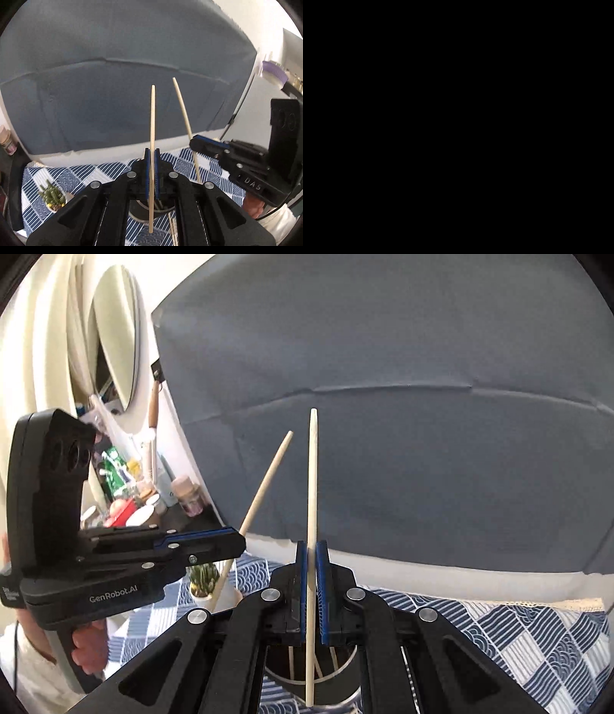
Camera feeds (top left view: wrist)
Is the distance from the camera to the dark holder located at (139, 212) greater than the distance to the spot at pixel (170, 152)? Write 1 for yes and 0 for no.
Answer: 0
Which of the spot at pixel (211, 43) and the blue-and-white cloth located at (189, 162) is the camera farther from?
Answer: the blue-and-white cloth located at (189, 162)
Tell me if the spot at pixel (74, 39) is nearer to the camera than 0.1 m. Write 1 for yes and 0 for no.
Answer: 0
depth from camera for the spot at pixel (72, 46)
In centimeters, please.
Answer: ~17 cm
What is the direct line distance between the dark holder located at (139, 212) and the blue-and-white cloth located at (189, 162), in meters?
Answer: ~0.32 m
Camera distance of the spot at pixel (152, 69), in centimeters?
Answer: ~29 cm
